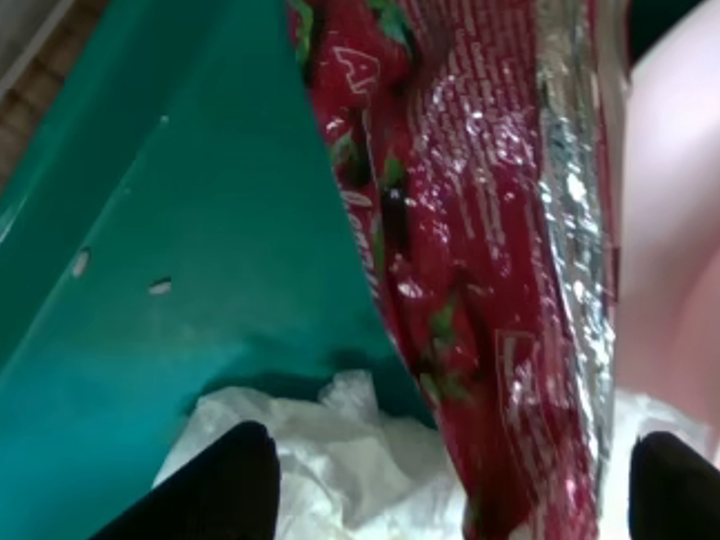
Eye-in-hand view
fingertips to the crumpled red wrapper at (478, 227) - 3.8cm
